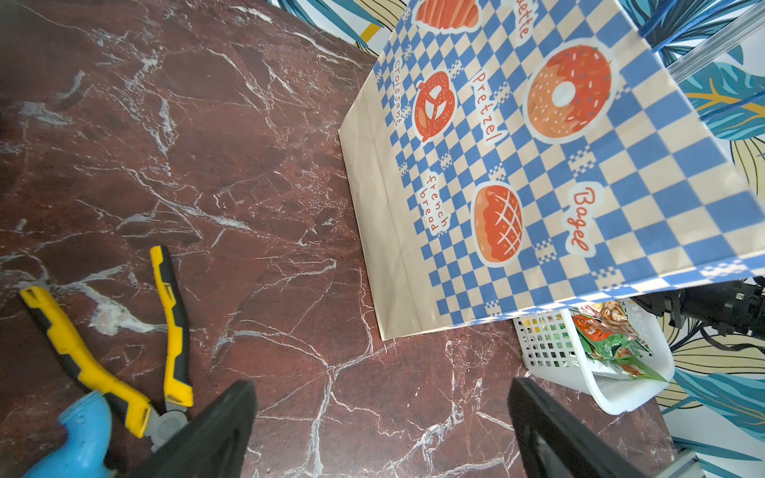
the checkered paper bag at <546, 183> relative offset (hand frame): right 3.8 in, up 1.7 in and forward 3.7 in
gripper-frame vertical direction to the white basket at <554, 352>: down
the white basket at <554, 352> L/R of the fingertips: right
